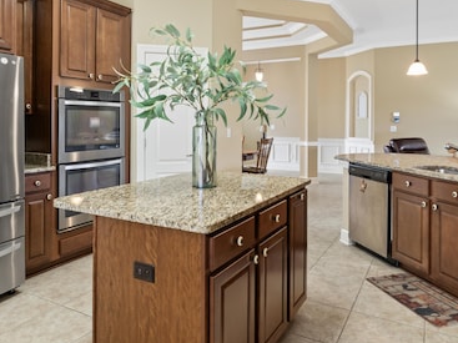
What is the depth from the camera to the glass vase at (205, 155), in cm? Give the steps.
Edge pixels: (204, 113), (204, 189)
Actual size across the view ~ 40.4 cm
Size in pixels = 189 - 113 = 76 px
Focal length ~ 360 px
Depth = focal length * actual size / size in pixels = 360 * 40.4 / 76 = 191.4 cm
